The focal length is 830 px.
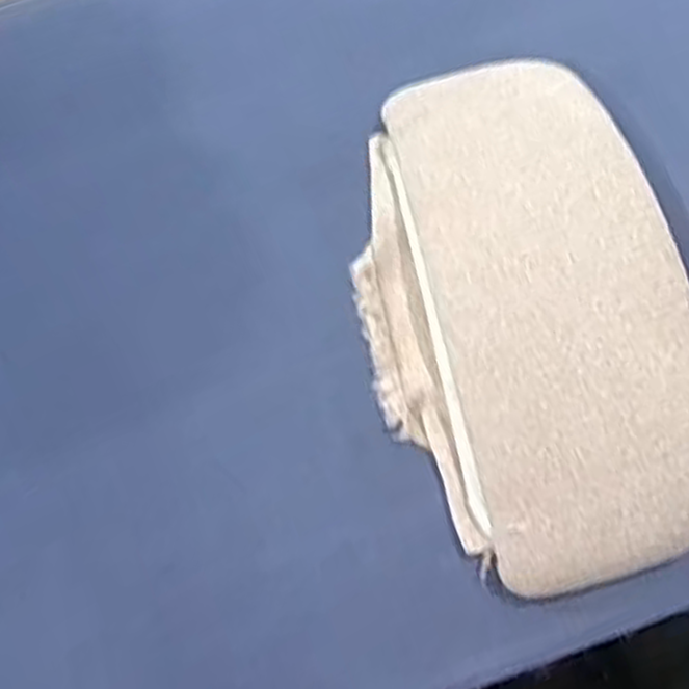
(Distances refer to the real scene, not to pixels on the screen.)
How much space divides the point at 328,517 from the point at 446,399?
133mm

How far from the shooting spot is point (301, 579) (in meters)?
0.713

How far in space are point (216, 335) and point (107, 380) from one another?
0.331 feet

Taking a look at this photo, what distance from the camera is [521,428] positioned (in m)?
0.645

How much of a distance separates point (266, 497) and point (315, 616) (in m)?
0.100

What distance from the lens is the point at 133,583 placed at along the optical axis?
0.743 metres

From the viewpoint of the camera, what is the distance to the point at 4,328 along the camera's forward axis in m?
0.786

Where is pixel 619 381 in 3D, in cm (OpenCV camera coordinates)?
(21.6, 2.9, 64.0)

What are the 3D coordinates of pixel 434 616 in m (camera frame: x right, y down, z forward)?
(0.073, 0.202, 0.675)

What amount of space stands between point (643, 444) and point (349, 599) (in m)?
0.259

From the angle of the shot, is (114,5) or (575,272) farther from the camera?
(114,5)

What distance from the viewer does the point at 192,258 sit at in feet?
2.528

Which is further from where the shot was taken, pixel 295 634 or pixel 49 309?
pixel 49 309

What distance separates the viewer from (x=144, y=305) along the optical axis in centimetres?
77.6

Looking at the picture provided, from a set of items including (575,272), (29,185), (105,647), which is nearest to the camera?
(575,272)

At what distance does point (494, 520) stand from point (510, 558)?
2.9 centimetres

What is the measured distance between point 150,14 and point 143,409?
0.408 metres

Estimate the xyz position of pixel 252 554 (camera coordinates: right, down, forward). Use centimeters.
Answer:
(-6.9, 16.4, 73.0)

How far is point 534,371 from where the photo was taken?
649mm

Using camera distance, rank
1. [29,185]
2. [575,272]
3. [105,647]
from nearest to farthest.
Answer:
[575,272] < [105,647] < [29,185]

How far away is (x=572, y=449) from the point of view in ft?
2.096

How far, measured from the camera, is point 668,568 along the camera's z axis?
65.4 centimetres
